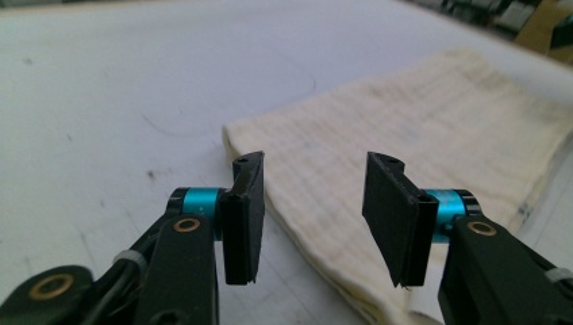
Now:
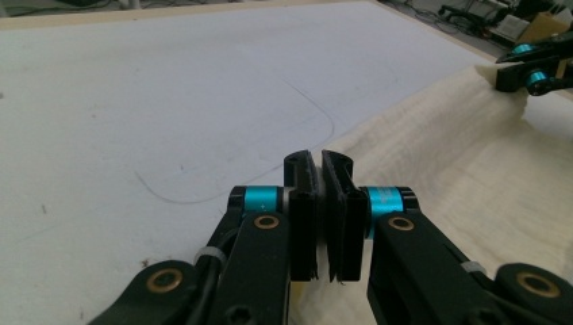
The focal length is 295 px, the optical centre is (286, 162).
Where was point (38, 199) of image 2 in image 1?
[64, 131]
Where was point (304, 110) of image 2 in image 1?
[289, 71]
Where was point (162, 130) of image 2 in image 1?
[164, 85]
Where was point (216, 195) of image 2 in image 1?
[209, 131]
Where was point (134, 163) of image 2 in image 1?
[140, 108]
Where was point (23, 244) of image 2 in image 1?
[55, 159]
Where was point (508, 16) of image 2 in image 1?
[512, 5]
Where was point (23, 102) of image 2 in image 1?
[48, 66]
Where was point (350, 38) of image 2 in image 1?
[337, 16]
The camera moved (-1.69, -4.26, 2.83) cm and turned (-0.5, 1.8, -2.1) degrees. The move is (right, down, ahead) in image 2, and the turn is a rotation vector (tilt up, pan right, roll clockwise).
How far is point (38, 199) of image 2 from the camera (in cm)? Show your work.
In image 1: (64, 131)
Lens distortion: small
With the camera's turn undone = (64, 131) rotated by (0.5, -1.8, 2.1) degrees = (50, 119)
Shift in y = 119 - 199 = -80 px
Pixels from centre = 119 - 162 = -43 px
Depth = (focal length * move down - pixels from centre * move ahead) / shift = (295 * (-4.26) - (-43) * 2.83) / (-80) = (-1256.7 - (-121.69)) / (-80) = -1135.01 / (-80) = 14.2 cm
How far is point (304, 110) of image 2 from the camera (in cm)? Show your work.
In image 1: (289, 71)
Lens distortion: small
With the camera's turn undone = (289, 71) rotated by (0.5, -1.8, 2.1) degrees = (283, 68)
Shift in y = 68 - 110 = -42 px
Pixels from centre = 68 - 162 = -94 px
Depth = (focal length * move down - pixels from centre * move ahead) / shift = (295 * (-4.26) - (-94) * 2.83) / (-42) = (-1256.7 - (-266.02)) / (-42) = -990.68 / (-42) = 23.6 cm
